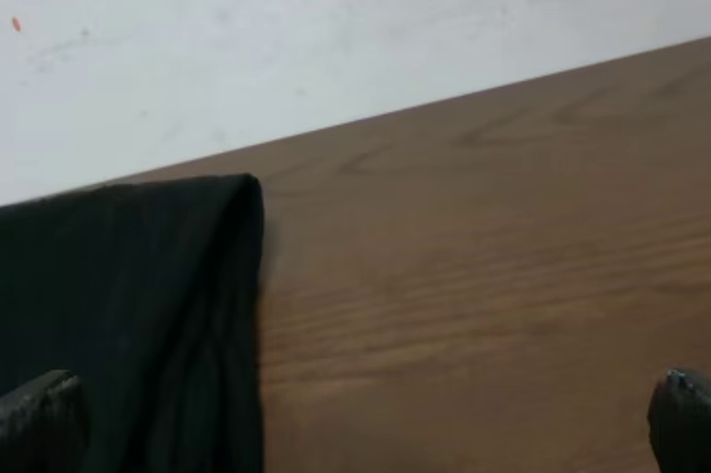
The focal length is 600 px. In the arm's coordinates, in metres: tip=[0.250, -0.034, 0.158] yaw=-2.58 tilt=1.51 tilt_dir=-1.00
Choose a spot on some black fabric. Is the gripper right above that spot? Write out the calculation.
Black fabric: pixel (93, 282)
Going straight down, the gripper lands: below the image
Offset right in the image ≈ -0.159 m
Offset up in the image ≈ 0.173 m
Image right, in the arm's axes = (cos(yaw), sin(yaw)) = (cos(-2.58), sin(-2.58)) = (-0.846, -0.533)
Image up, in the arm's axes = (-sin(yaw), cos(yaw)) = (0.533, -0.846)
Move = offset right × image right + offset up × image up = -0.159 × (-0.846, -0.533) + 0.173 × (0.533, -0.846) = (0.227, -0.062) m
Target = tip + move = (0.250, -0.034) + (0.227, -0.062) = (0.477, -0.096) m
Distance to move = √(0.227² + (-0.062)²) = 0.235 m
Lined up (within 0.02 m)? 0.235 ≥ 0.02, so no
